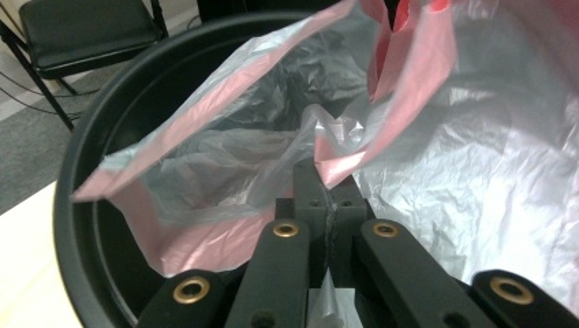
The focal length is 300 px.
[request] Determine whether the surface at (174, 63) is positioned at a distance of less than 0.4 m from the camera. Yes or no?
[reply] yes
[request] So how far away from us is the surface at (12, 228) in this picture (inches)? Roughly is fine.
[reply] It's roughly 15 in from the lens.
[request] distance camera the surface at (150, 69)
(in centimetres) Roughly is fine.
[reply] Somewhere near 18 cm.
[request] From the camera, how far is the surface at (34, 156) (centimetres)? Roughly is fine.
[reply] The surface at (34, 156) sits about 118 cm away.
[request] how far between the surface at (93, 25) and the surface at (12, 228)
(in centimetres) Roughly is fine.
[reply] Close to 89 cm.
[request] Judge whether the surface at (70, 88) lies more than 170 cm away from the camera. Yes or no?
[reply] no
